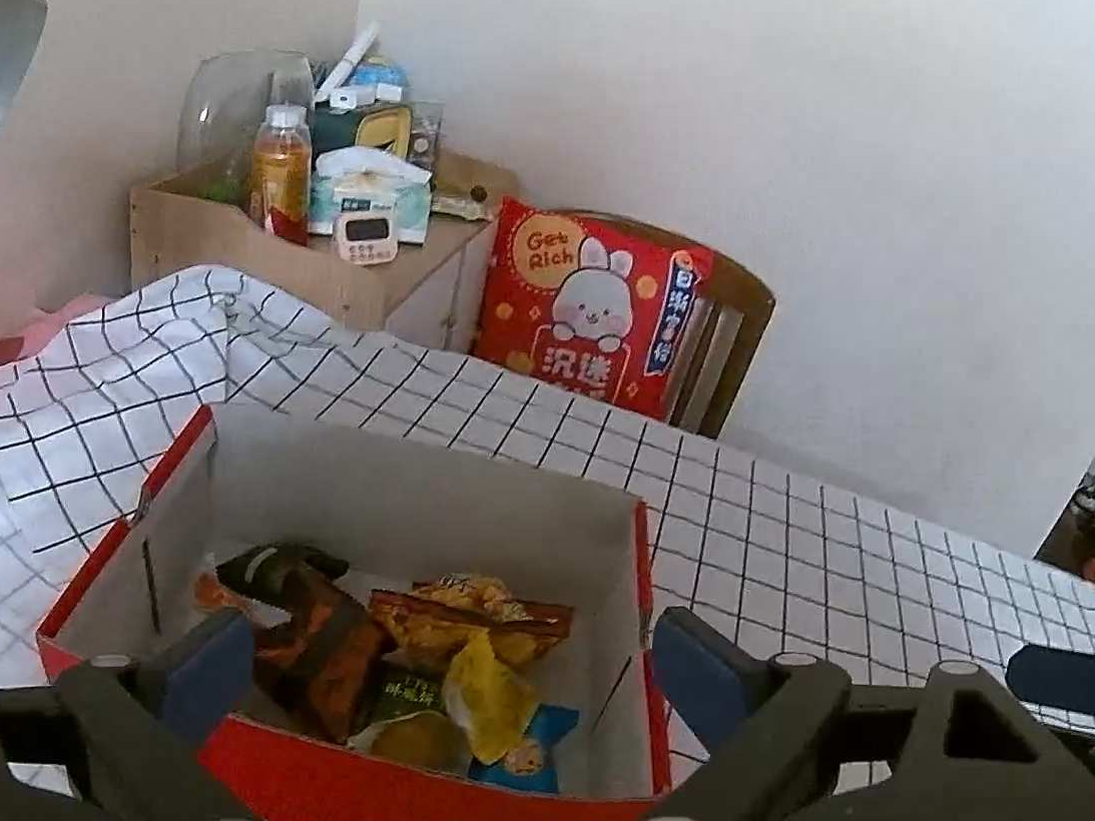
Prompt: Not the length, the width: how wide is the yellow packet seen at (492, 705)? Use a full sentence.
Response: A grasp on the yellow packet seen at (492, 705) requires a jaw opening of about 3.8cm.

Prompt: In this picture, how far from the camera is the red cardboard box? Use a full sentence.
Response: The range from the camera to the red cardboard box is 47.3cm.

